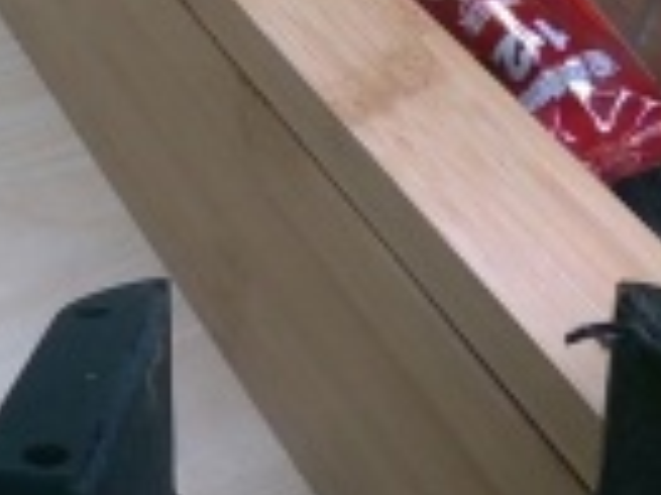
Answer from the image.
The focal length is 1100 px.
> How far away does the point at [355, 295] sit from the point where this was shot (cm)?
about 15.9 centimeters
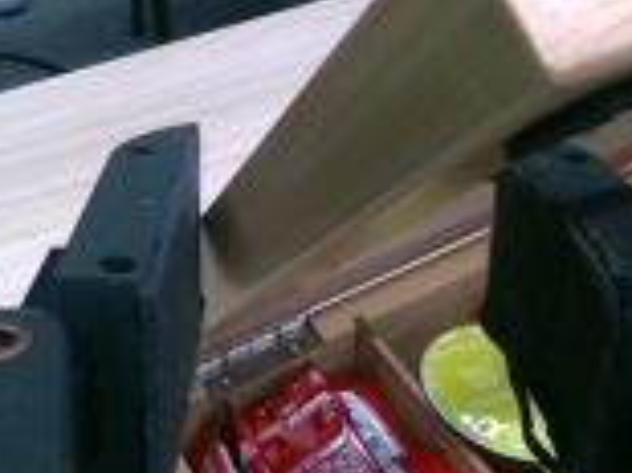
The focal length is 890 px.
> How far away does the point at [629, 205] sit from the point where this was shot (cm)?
about 8.5 centimeters
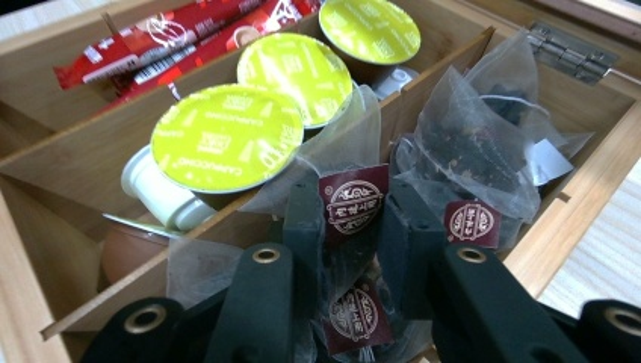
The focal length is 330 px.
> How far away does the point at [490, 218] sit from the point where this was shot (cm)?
about 11.6 centimeters
